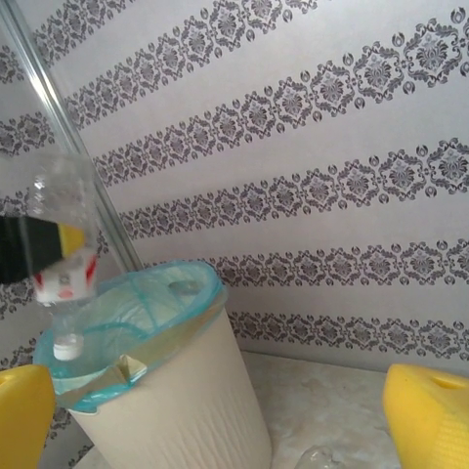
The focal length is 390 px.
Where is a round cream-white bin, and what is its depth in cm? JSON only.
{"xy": [191, 415], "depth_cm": 44.4}
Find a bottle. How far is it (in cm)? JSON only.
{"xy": [65, 290], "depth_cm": 40.2}
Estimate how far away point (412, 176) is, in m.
0.50
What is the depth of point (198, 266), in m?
0.56
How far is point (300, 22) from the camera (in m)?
0.49
